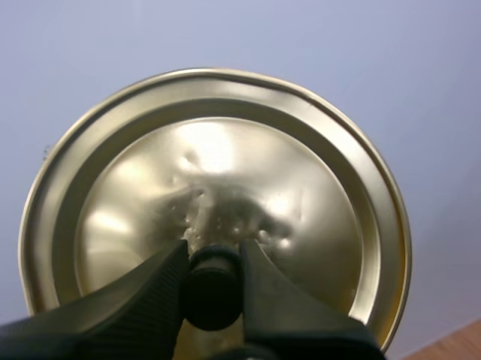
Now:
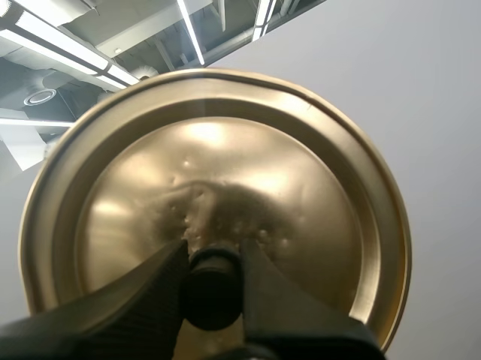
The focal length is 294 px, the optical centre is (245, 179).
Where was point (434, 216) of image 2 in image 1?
[388, 114]
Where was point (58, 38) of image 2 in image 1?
out of view
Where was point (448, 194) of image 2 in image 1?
[405, 89]
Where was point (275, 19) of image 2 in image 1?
out of view
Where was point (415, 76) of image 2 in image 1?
out of view
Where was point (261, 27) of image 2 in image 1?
out of view
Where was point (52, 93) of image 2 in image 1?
out of view
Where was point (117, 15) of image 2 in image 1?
out of view
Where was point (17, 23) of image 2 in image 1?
out of view
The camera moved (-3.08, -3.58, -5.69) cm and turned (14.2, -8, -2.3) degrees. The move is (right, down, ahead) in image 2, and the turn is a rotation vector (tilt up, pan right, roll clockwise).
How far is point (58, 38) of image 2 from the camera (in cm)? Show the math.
In image 1: out of view, so can't triangulate
Estimated depth ≈ 186.4 cm
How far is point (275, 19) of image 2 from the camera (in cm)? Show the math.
In image 1: out of view, so can't triangulate
Estimated depth ≈ 260.9 cm
